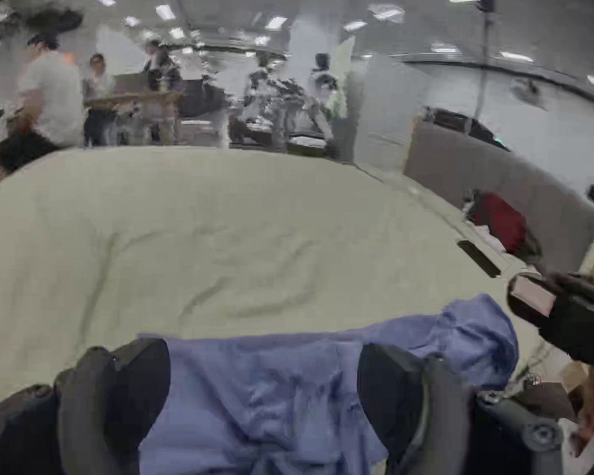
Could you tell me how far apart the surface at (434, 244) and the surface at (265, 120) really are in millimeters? 3678 mm
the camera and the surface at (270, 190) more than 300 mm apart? Yes
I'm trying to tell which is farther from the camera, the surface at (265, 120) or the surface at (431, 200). The surface at (265, 120)
